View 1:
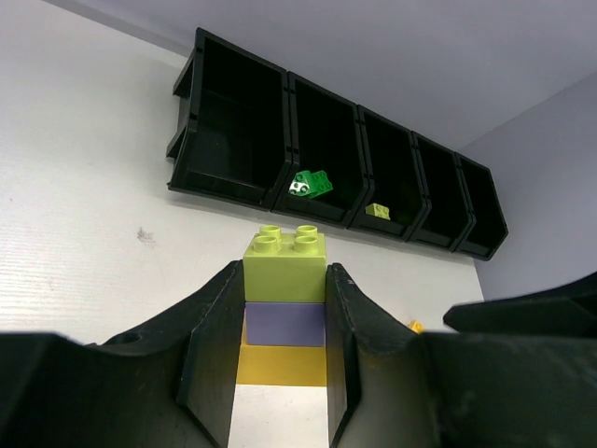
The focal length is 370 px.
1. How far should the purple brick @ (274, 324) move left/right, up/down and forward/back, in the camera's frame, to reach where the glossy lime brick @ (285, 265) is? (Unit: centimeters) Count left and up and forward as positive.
[-0.4, +2.4, -0.7]
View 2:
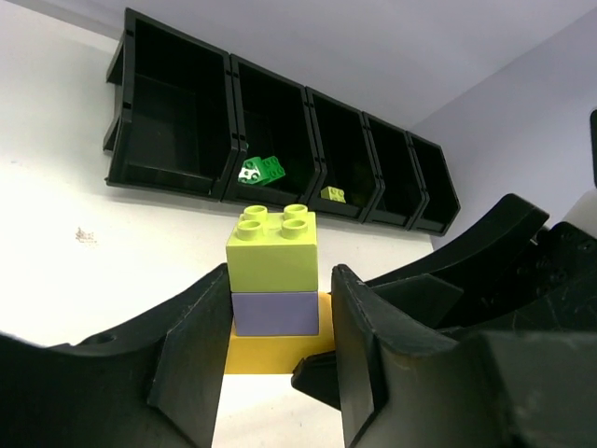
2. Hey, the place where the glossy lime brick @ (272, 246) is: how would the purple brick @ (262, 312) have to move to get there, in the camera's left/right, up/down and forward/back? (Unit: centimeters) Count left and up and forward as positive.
[-0.4, +2.5, -1.0]
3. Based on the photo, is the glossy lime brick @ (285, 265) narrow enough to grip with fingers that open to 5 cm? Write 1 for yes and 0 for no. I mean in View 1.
1
